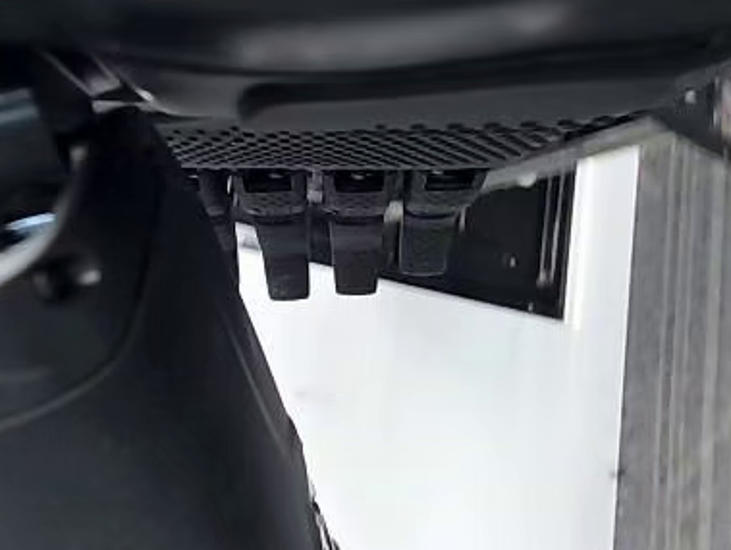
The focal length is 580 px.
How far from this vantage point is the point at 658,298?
2.351 ft

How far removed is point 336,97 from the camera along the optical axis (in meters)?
0.061

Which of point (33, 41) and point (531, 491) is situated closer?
point (33, 41)

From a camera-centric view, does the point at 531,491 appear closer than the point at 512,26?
No

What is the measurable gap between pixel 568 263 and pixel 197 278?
0.632 m

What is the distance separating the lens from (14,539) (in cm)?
5.8

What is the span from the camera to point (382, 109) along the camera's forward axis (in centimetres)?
6.4

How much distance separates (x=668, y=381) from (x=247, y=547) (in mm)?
754

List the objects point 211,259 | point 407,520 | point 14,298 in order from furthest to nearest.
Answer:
1. point 407,520
2. point 211,259
3. point 14,298

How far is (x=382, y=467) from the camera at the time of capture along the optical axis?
54.7 centimetres

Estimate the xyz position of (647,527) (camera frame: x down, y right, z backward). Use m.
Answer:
(0.285, 0.319, -0.708)

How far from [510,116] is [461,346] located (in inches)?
20.94

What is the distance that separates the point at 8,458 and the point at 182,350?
0.018 m

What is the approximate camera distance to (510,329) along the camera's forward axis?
24.32 inches

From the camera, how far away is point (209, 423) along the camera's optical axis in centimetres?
6.6

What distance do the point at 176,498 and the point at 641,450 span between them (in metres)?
0.741

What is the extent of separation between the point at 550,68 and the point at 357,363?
1.581 ft

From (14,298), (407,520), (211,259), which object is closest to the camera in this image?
(14,298)

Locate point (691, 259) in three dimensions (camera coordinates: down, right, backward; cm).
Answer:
(-2.1, 40.3, -74.6)

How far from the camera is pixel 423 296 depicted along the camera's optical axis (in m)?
0.561

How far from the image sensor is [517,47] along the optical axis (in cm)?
5.6

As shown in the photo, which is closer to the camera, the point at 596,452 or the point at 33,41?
the point at 33,41

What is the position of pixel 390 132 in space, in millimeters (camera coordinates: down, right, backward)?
(-22, 4, -87)
